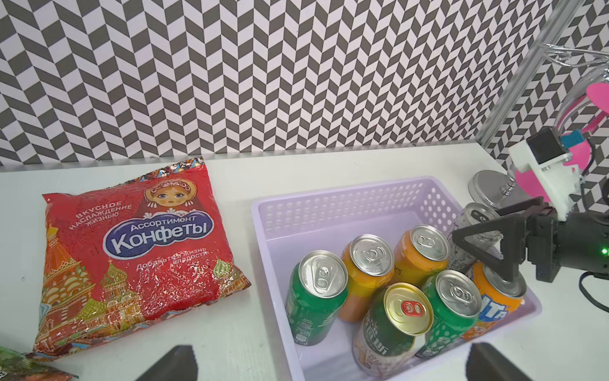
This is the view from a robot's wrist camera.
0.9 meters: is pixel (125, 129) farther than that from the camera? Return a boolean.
false

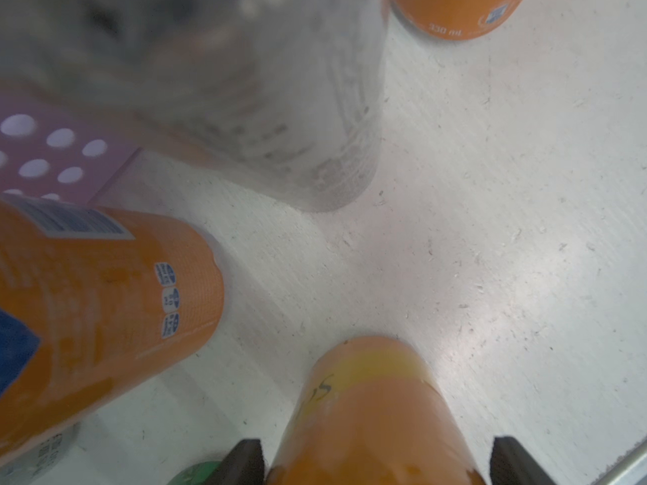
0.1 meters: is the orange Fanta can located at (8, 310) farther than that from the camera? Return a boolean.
false

